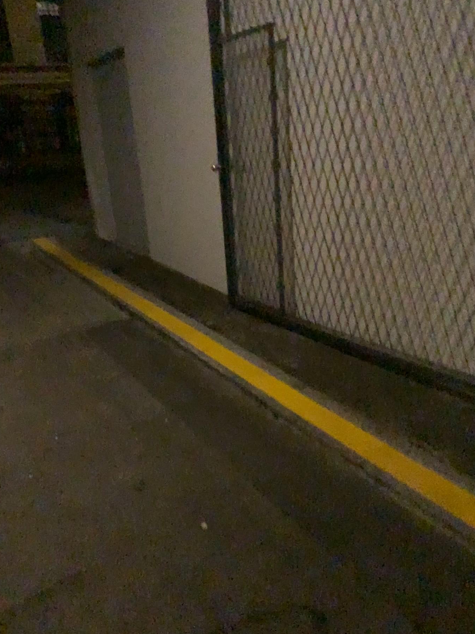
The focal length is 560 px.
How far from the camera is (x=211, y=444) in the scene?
8.82ft

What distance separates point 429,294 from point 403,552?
4.46 feet

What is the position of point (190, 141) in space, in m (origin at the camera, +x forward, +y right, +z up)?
(4.72, -0.40, 1.49)

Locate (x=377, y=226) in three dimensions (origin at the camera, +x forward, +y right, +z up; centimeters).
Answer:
(306, 77, 50)

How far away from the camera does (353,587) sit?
1.82m

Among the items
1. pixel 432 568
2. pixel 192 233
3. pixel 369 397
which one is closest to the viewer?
pixel 432 568

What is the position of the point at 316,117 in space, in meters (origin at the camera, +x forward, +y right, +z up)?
(3.27, 0.47, 1.17)

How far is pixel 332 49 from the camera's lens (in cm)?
305

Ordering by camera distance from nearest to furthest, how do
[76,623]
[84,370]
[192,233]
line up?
[76,623] < [84,370] < [192,233]

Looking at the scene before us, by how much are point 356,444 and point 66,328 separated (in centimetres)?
265

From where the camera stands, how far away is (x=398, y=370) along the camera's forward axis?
308 centimetres

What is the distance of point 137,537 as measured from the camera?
212 centimetres

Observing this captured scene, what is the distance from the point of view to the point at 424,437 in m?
2.55

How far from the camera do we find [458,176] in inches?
100.0

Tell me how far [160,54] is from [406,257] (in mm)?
3250

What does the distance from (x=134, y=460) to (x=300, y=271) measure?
68.0 inches

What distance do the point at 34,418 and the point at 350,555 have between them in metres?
1.88

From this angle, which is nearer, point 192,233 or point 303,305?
point 303,305

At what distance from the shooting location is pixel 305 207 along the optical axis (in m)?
3.53

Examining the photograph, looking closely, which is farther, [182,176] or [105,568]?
[182,176]

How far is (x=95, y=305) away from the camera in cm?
479

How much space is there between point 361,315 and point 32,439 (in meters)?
1.96

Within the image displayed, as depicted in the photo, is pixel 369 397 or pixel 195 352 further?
pixel 195 352
